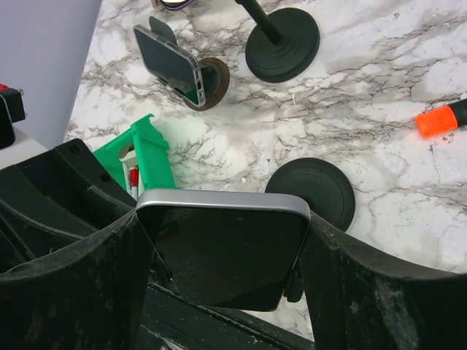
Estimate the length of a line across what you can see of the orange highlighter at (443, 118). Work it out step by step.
Physical span ≈ 2.6 cm
Endpoints: (440, 108), (448, 131)
Span in the image = √((448 − 440)² + (131 − 108)²) = 24 px
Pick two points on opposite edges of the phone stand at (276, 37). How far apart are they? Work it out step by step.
Physical span ≈ 10.8 cm
Endpoints: (247, 43), (318, 30)
Span in the image = √((318 − 247)² + (43 − 30)²) = 72 px
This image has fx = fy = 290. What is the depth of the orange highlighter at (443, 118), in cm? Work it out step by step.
Distance = focal length × physical span ÷ span in the image = 290 × 2.6 ÷ 24 = 31.4 cm
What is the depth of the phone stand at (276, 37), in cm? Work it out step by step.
Distance = focal length × physical span ÷ span in the image = 290 × 10.8 ÷ 72 = 43.5 cm
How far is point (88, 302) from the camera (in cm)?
8.0
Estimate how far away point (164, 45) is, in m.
0.370
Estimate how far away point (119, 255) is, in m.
0.101
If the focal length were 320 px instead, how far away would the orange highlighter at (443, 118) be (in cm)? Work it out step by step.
Distance = focal length × physical span ÷ span in the image = 320 × 2.6 ÷ 24 = 34.7 cm
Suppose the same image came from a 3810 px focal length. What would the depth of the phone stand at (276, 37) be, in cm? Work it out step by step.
Distance = focal length × physical span ÷ span in the image = 3810 × 10.8 ÷ 72 = 571.5 cm
